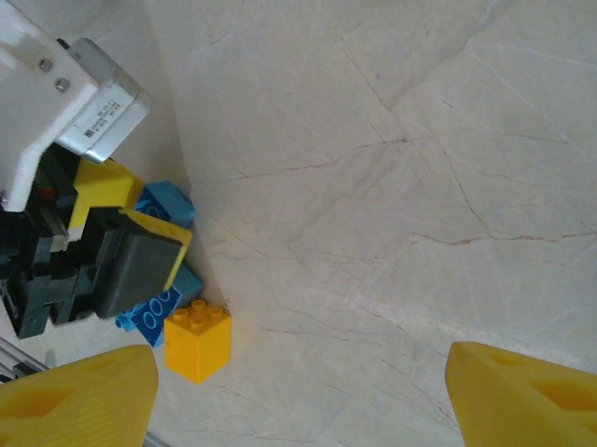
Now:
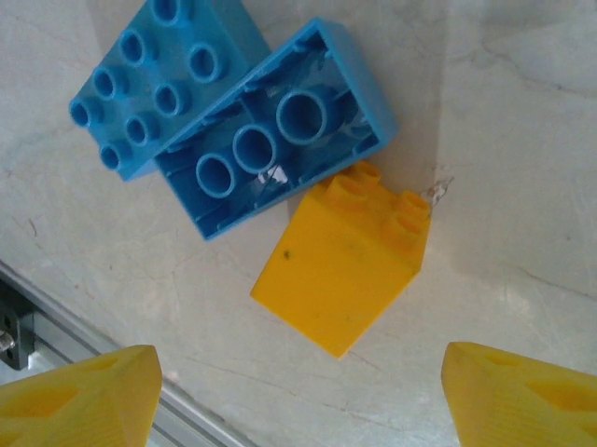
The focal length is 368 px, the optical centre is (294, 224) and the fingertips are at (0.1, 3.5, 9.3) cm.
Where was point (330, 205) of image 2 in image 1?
[175, 322]
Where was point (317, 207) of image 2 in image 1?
[171, 324]
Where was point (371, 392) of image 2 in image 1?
[255, 417]
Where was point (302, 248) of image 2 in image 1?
[172, 340]
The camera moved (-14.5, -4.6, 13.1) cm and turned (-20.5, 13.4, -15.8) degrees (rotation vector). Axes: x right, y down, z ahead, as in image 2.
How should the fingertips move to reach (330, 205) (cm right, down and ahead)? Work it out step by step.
Match in image 1: (175, 322)
Lens distortion: small
Without the rotation = (175, 322) rotated by (20.5, -13.4, 15.8) degrees = (67, 140)
Disparity in x = 67 − 330 = -263 px
Pixels from centre = 67 − 294 = -227 px
Depth = (focal length × move right − pixels from centre × move ahead) ÷ disparity = (368 × (-14.5) − (-227) × 13.1) ÷ (-263) = (-5336 − (-2973.7)) ÷ (-263) = -2362.3 ÷ (-263) = 9.0 cm
Right of the camera = (x − centre x) × depth ÷ focal length = (330 − 294) × 9.0 ÷ 368 = 0.9 cm
Down from the camera = (y − centre y) × depth ÷ focal length = (205 − 224) × 9.0 ÷ 368 = -0.5 cm
From the fingertips = (right, down, depth) − fingertips = (0.9, -0.5, 9.0) − (0.1, 3.5, 9.3) = (0.8, -4.0, -0.3) cm
Between the fingers? no
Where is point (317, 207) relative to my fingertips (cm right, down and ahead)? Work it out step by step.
Match in image 1: (171, 324)
Lens distortion: small
Without the rotation = (171, 324) rotated by (20.5, -13.4, 15.8) degrees = (61, 141)
Disparity in x = 61 − 317 = -256 px
Pixels from centre = 61 − 294 = -233 px
Depth = (focal length × move right − pixels from centre × move ahead) ÷ disparity = (368 × (-14.5) − (-233) × 13.1) ÷ (-256) = (-5336 − (-3052.3)) ÷ (-256) = -2283.7 ÷ (-256) = 8.9 cm
Right of the camera = (x − centre x) × depth ÷ focal length = (317 − 294) × 8.9 ÷ 368 = 0.6 cm
Down from the camera = (y − centre y) × depth ÷ focal length = (207 − 224) × 8.9 ÷ 368 = -0.4 cm
From the fingertips = (right, down, depth) − fingertips = (0.6, -0.4, 8.9) − (0.1, 3.5, 9.3) = (0.5, -3.9, -0.4) cm
Between the fingers? no
